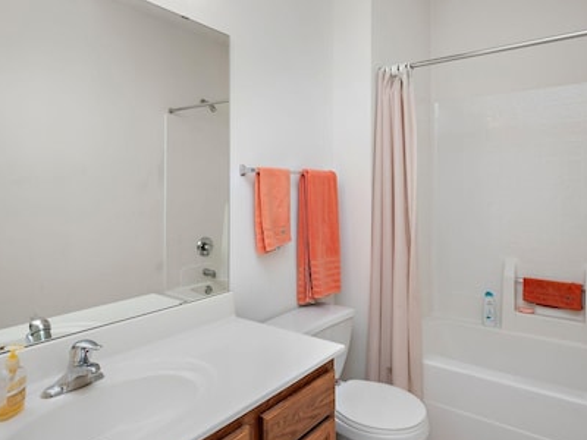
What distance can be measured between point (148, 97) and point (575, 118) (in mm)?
2276

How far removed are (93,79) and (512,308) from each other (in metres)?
2.46

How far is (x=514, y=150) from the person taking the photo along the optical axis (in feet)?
7.90

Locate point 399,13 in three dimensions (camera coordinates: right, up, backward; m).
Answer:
(0.64, 1.25, -2.29)

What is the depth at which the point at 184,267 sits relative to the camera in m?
1.53

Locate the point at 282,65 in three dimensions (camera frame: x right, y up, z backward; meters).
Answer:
(-0.05, 0.74, -1.87)

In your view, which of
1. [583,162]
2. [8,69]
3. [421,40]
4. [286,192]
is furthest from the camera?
[421,40]

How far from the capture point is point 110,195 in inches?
51.7

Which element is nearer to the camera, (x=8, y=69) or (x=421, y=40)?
(x=8, y=69)

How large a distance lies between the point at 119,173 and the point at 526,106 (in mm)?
2301

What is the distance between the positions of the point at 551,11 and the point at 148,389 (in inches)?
111

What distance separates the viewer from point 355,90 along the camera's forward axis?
6.97ft

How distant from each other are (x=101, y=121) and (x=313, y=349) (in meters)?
0.97

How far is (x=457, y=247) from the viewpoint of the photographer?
8.71ft

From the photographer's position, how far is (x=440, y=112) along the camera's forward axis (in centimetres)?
266

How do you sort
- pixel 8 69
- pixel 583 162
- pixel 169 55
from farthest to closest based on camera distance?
1. pixel 583 162
2. pixel 169 55
3. pixel 8 69

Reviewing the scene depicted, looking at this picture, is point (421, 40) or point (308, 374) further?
point (421, 40)

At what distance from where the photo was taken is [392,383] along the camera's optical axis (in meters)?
2.11

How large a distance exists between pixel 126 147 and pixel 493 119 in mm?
2190

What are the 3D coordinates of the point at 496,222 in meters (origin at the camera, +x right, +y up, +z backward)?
(1.31, -0.01, -2.50)

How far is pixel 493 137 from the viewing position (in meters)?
2.48

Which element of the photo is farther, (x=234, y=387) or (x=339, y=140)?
(x=339, y=140)

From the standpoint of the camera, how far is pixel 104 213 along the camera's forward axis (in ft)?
4.28
